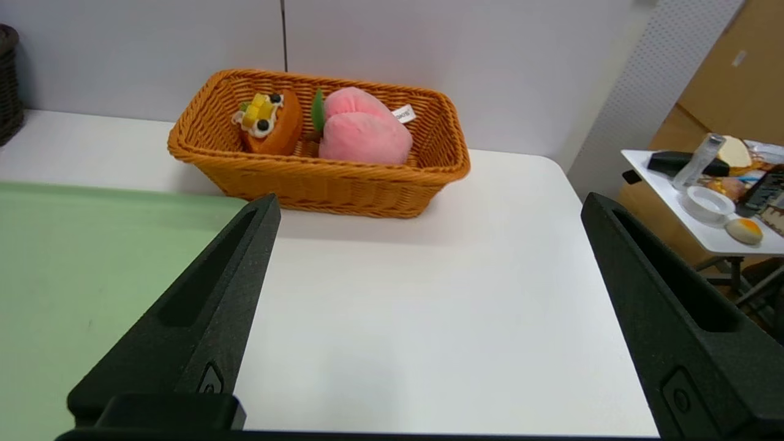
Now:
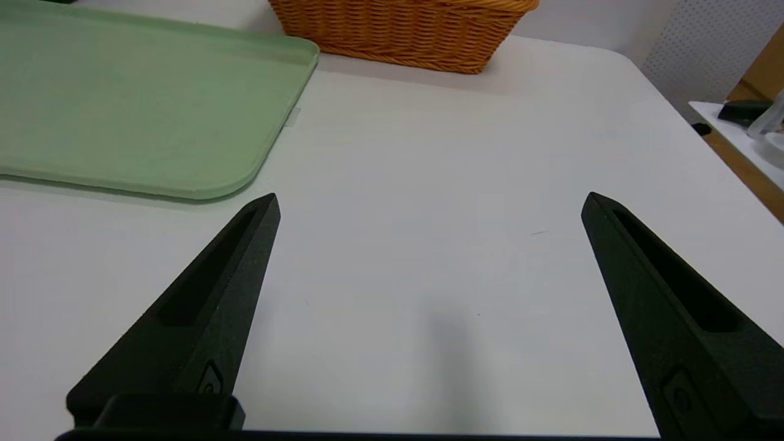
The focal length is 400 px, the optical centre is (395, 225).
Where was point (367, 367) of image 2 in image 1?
out of view
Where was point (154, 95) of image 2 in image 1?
[85, 315]
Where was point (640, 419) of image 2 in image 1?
out of view
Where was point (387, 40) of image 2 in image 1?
[325, 199]
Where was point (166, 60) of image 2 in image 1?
[97, 254]
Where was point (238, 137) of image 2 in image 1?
hidden
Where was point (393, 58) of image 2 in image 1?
[333, 210]
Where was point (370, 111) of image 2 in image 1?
[311, 296]
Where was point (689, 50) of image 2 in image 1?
[619, 95]
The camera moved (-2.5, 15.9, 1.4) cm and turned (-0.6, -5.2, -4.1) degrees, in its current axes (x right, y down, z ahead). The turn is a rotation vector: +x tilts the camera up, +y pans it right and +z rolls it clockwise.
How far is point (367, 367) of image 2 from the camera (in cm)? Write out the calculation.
Same point in image 1: out of view, so can't triangulate
Depth by eye ≈ 18.5 cm
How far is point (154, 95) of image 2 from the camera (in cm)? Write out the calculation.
Same point in image 1: (85, 315)
Lens distortion: small
With the camera's turn undone = (85, 315) rotated by (0.6, 5.2, 4.1) degrees = (135, 285)
Parallax in y = 285 − 95 = 190 px
Pixels from centre = 285 − 225 = 60 px
Depth = (focal length × move down − pixels from centre × move ahead) ÷ parallax = (400 × 15.9 − 60 × 1.4) ÷ 190 = (6360 − 84) ÷ 190 = 6276 ÷ 190 = 33.0 cm
